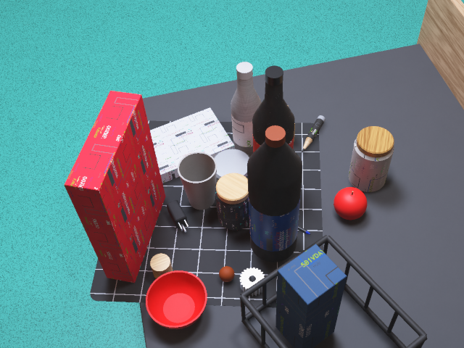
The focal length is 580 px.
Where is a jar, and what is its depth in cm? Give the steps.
Location: (371, 159)
Edges: (362, 191), (378, 127)
Size in pixels = √((378 - 362)² + (191 - 127)²) = 66 px
Real size ≈ 13.4 cm
Depth = focal length × real size / size in pixels = 580 × 13.4 / 66 = 117.8 cm
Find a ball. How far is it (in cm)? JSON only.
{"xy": [226, 274], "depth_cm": 104.4}
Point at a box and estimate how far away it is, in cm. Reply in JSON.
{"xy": [309, 298], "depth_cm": 81.7}
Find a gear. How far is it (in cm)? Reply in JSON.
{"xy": [250, 278], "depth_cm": 104.9}
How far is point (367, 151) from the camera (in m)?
1.08
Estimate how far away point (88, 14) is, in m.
2.67
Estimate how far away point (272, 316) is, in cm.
102.0
